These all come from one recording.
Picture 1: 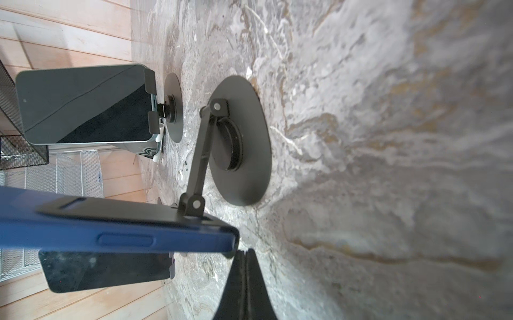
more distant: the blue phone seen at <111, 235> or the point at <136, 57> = point at <136, 57>
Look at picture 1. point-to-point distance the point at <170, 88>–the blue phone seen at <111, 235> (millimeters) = 207
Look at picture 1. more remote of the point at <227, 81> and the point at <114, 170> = point at <114, 170>
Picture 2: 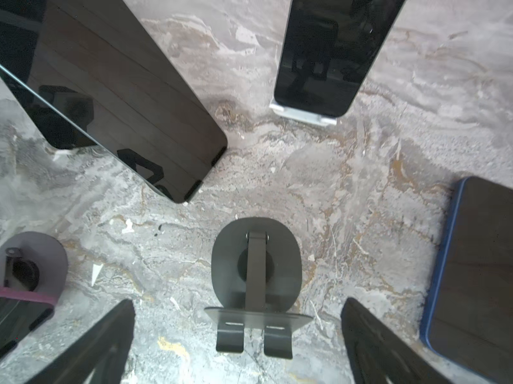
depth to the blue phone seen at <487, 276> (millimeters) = 198
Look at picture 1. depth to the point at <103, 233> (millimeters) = 63
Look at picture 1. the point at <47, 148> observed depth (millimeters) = 582
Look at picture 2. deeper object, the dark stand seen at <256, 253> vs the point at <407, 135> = point at <407, 135>
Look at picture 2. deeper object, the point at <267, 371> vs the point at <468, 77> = point at <468, 77>
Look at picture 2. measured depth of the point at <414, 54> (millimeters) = 253
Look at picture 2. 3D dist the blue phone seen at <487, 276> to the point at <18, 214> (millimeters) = 444
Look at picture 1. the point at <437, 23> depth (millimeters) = 43
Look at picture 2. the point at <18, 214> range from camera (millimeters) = 205
